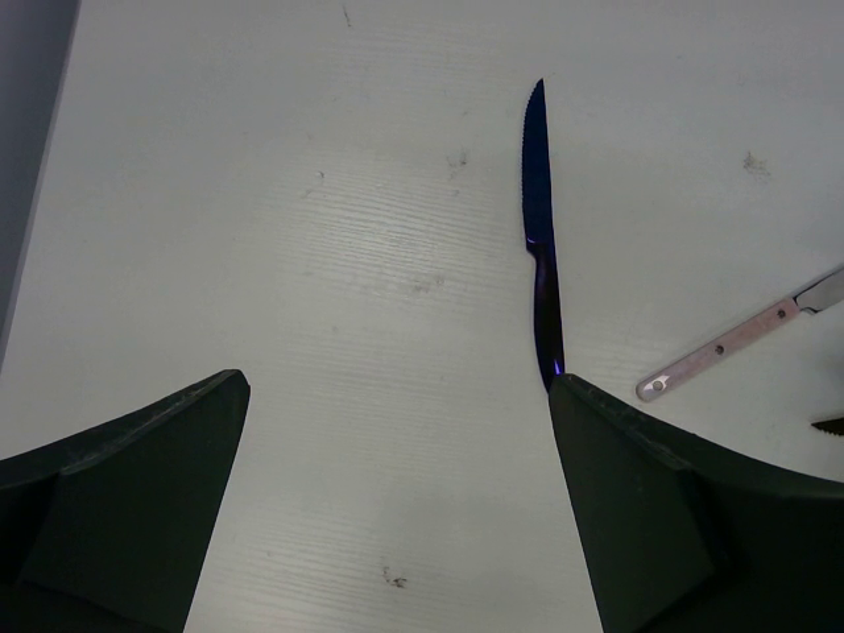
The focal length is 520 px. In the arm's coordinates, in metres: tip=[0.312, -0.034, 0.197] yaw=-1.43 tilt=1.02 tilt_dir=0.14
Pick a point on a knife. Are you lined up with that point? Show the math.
Knife: pixel (822, 296)
Going straight down, the gripper lands at: (409, 390)
Gap right in the image ≈ 0.265 m
Gap up in the image ≈ 0.060 m
Image right, in the arm's axes = (cos(yaw), sin(yaw)) = (cos(-1.43), sin(-1.43)) = (0.140, -0.990)
Image up, in the arm's axes = (-sin(yaw), cos(yaw)) = (0.990, 0.140)
Move = gap right × image right + gap up × image up = 0.265 × (0.140, -0.990) + 0.060 × (0.990, 0.140) = (0.097, -0.254) m
Goal = tip + move = (0.312, -0.034) + (0.097, -0.254) = (0.409, -0.288) m
Distance to move = √(0.097² + (-0.254)²) = 0.272 m
Lined up (within 0.02 m)? 0.272 ≥ 0.02, so no
